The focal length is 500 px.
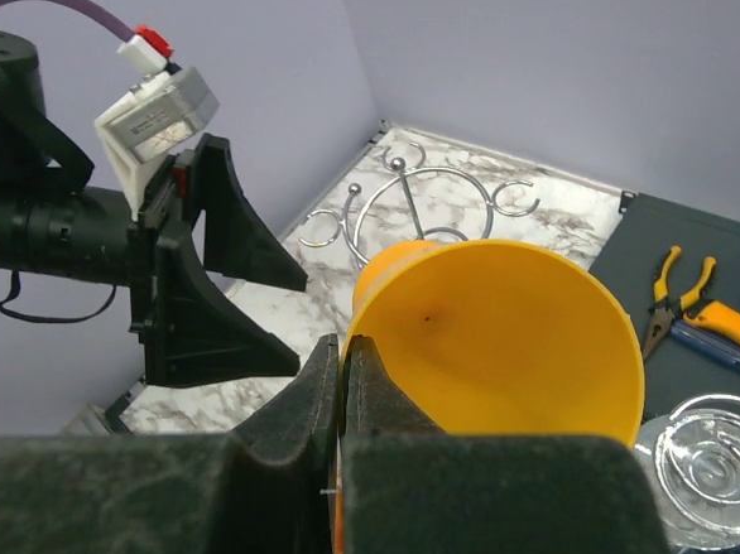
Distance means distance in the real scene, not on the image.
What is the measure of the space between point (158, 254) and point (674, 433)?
26.2 centimetres

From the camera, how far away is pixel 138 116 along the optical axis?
22.0cm

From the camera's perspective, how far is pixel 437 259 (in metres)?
0.15

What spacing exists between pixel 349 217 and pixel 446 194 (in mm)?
171

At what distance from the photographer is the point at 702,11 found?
50.8cm

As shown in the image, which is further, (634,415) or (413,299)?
(413,299)

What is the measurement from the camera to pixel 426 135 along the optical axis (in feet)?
3.07

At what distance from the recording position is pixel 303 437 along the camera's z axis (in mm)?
75

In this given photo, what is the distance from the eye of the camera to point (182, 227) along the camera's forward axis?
0.24 metres

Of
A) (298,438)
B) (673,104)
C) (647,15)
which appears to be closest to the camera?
(298,438)

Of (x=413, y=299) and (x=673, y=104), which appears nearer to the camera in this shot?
(x=413, y=299)

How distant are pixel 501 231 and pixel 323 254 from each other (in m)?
0.29

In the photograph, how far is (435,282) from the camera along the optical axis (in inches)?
6.89

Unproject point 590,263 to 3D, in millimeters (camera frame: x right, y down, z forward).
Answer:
(307, -19, 686)

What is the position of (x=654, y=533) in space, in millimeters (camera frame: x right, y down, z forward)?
(17, 16, 30)

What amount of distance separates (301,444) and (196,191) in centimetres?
27.8

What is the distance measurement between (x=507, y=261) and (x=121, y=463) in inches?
5.05

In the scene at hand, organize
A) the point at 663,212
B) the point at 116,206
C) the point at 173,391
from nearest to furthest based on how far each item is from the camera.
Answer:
the point at 116,206, the point at 663,212, the point at 173,391

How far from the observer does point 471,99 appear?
0.81 meters

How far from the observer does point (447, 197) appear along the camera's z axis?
0.83 metres

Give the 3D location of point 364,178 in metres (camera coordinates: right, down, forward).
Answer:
(-0.010, -0.181, 0.914)

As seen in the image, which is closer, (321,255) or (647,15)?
(647,15)

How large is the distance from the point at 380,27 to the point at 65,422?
0.81 metres
